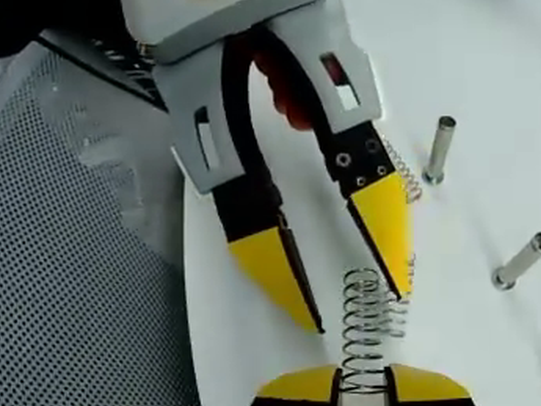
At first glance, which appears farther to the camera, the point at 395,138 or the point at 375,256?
the point at 395,138

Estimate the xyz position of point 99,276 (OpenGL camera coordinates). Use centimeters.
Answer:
(-11.5, -4.5, -19.6)

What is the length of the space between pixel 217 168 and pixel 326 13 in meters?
0.08

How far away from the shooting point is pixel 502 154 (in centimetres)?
21.9

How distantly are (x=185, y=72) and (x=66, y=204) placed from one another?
0.13 meters

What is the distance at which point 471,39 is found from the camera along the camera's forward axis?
1.033ft

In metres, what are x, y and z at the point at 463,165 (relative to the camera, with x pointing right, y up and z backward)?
(0.145, 0.031, -0.222)

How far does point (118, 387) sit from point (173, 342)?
0.192 feet

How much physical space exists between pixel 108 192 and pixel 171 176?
70 mm

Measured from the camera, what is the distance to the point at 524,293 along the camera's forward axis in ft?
0.52

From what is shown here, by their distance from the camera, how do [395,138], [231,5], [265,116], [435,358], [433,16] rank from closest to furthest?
[231,5] → [435,358] → [395,138] → [265,116] → [433,16]

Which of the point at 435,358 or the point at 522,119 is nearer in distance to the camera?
the point at 435,358

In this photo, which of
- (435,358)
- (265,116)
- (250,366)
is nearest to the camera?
(435,358)

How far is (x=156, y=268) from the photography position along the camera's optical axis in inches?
9.39

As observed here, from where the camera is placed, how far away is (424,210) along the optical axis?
21.0 cm

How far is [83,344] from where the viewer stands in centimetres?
16.5

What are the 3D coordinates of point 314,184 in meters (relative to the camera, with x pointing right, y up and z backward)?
(0.032, 0.014, -0.244)

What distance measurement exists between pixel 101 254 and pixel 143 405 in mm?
100

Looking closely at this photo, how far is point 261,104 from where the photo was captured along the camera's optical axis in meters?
0.31

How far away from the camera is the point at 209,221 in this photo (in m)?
0.25

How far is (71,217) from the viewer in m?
0.19

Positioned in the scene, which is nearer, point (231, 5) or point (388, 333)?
point (231, 5)

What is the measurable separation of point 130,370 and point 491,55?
1.482ft
